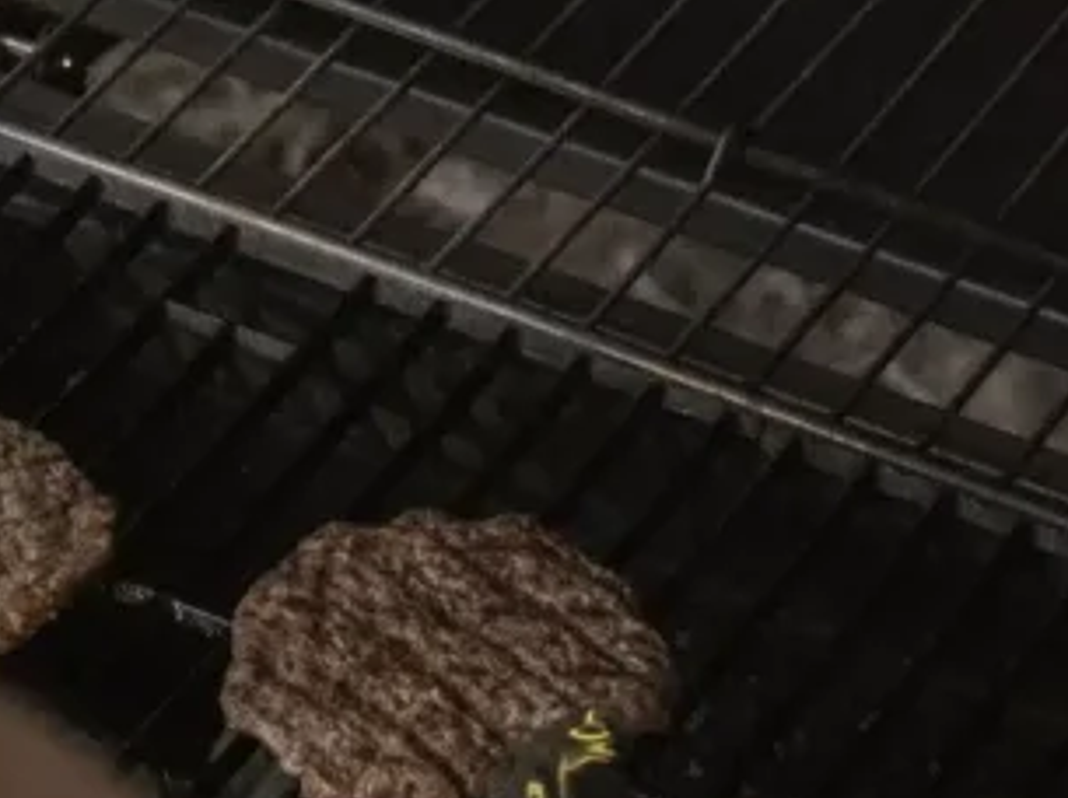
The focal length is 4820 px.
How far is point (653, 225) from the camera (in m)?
1.352
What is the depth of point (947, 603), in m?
1.275
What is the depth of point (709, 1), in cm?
136.9
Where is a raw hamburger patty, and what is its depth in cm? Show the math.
Location: (432, 656)
Opposite edges: (222, 687), (653, 631)
Apparent size = sqrt((653 - 222)^2 + (687 - 631)^2) = 435 px
Physical size ≈ 11.3 cm
Distance from the camera = focal length * physical size / apparent size = 4820 * 11.3 / 435 = 125.2 cm
